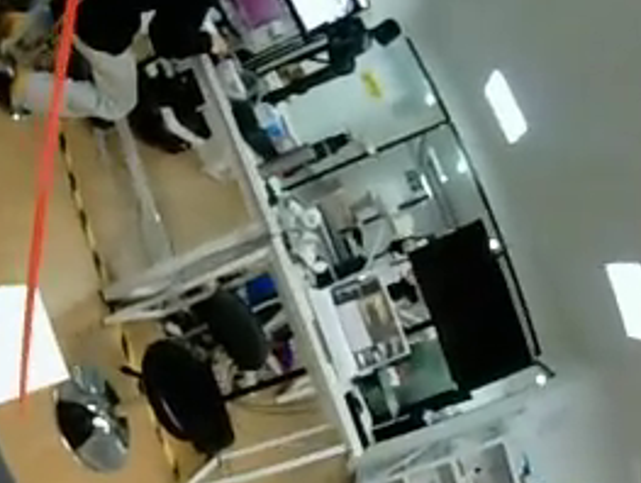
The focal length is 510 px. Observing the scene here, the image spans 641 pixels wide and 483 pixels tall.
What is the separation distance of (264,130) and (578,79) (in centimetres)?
225.5

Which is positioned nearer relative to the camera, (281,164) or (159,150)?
(281,164)

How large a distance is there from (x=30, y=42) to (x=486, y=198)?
4600 mm

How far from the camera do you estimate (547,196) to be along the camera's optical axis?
433.6 centimetres

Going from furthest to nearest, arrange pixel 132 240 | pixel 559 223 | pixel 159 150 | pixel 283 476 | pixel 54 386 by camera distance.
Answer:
1. pixel 559 223
2. pixel 159 150
3. pixel 283 476
4. pixel 132 240
5. pixel 54 386

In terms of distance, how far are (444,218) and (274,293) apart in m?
2.75

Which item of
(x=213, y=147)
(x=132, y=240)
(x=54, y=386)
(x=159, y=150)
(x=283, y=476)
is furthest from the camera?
(x=213, y=147)

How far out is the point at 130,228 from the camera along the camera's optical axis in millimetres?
2321

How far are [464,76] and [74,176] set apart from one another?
434.6 cm

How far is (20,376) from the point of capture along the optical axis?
22.9 cm

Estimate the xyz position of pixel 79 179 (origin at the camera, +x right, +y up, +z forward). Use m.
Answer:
(-1.029, 0.283, 2.036)

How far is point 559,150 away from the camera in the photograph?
12.157 ft

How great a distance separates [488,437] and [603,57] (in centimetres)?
328.0

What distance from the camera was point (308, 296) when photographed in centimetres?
180.5

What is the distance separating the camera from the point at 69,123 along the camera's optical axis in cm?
212.1

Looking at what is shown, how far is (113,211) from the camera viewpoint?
2235 mm

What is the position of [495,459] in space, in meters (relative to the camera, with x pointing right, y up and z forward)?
(1.603, -1.867, 4.068)

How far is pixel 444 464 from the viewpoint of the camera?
3.98m

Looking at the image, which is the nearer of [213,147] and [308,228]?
[308,228]

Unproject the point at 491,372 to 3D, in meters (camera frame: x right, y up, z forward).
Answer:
(0.693, -0.504, 1.935)

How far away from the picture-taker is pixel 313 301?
6.077 feet

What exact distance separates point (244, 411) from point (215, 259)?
131.7 centimetres
